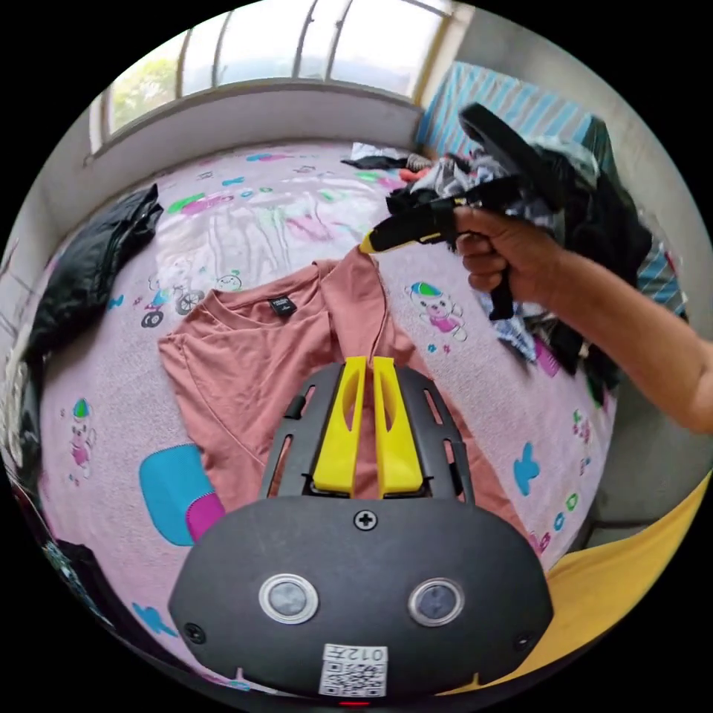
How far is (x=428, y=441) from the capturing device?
0.244 feet

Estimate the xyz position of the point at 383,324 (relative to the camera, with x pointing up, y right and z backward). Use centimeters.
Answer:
(5.8, 3.5, -30.3)

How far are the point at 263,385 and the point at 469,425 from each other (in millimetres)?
292

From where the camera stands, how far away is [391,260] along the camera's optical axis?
0.41 meters

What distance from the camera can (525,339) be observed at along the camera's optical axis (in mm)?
363

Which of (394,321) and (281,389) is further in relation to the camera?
(394,321)

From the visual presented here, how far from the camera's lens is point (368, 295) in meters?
0.32

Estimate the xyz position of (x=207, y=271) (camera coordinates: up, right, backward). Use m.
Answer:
(0.174, -0.288, -0.310)

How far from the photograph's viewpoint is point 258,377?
0.24 m

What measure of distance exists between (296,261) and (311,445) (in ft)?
1.21

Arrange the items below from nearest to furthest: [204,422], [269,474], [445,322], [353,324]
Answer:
[269,474], [204,422], [353,324], [445,322]

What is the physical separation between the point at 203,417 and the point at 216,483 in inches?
3.16

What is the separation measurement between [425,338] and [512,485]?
29.3 cm

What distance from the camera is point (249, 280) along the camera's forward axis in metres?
0.32

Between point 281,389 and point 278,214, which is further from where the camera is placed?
point 278,214

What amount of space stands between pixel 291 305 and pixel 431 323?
23.2cm

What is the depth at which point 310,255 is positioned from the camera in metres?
0.37

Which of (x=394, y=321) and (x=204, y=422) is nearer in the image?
(x=204, y=422)

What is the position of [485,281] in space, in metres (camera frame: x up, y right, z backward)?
(0.076, 0.117, -0.165)

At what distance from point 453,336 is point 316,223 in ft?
1.30

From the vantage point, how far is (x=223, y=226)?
37.2cm

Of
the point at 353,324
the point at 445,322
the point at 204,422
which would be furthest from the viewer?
the point at 445,322

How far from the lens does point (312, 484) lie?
64mm
